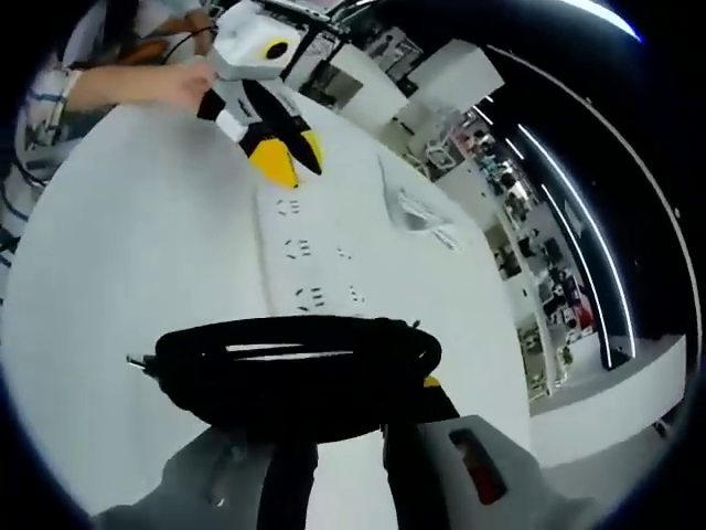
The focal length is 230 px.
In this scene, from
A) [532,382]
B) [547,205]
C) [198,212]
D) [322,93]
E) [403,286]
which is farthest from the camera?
[547,205]

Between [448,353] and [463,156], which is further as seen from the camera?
[463,156]

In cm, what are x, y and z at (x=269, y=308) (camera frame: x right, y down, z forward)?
(-7.0, 3.7, 19.0)

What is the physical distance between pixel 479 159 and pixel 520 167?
51.09 inches

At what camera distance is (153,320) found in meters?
0.120

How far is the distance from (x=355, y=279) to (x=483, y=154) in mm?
4784

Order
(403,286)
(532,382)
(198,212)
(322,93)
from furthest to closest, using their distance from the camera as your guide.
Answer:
(532,382) > (322,93) > (403,286) > (198,212)

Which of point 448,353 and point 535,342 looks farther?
point 535,342

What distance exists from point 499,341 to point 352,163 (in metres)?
0.604

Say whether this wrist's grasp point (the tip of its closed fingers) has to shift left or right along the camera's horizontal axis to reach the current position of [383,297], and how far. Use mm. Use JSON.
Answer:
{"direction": "right", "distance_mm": 30}

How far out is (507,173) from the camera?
363.8 centimetres

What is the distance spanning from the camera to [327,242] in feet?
0.890

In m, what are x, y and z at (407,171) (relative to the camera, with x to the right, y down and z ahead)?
(0.150, -0.247, 0.570)

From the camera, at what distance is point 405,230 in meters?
0.401

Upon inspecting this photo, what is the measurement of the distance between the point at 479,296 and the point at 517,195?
4.731 meters

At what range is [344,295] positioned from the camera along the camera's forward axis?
0.827 ft

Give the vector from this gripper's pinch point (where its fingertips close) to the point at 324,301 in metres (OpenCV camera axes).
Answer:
(-0.037, -0.019, 0.104)

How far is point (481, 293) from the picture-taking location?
0.575 m

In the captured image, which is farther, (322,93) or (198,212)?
(322,93)

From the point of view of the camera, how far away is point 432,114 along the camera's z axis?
10.997ft

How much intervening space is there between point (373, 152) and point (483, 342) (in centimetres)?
50.9

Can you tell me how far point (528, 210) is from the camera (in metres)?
3.654

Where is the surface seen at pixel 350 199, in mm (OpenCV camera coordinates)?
(-1, -99, 343)

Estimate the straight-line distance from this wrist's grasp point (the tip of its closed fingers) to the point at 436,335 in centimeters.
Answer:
25.1

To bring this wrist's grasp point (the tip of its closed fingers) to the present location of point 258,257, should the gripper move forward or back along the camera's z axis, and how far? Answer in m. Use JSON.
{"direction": "forward", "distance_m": 0.076}

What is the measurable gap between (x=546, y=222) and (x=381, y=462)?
517.1cm

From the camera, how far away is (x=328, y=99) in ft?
5.078
